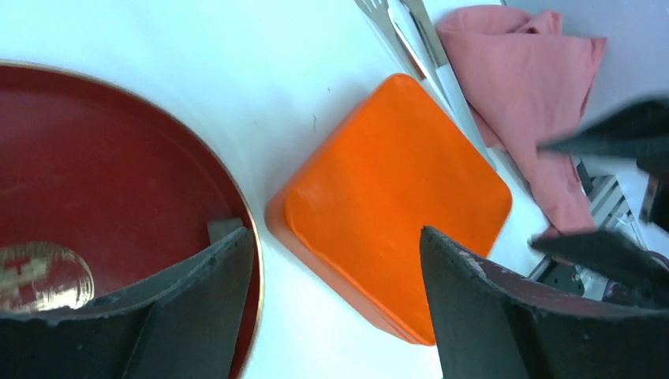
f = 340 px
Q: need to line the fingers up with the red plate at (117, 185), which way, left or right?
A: left
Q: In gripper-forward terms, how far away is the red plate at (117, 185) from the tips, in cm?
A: around 8.3 cm
